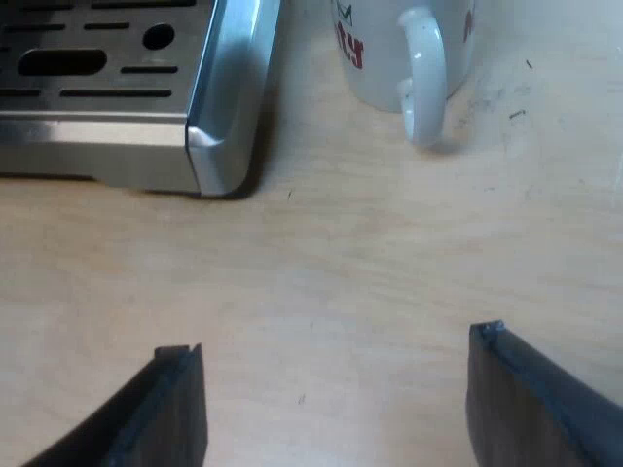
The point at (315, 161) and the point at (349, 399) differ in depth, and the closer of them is the point at (349, 399).
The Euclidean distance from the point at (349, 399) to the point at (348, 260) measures 3.0 in.
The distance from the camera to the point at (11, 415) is 12.8 in.
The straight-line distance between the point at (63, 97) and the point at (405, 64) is 7.6 in.
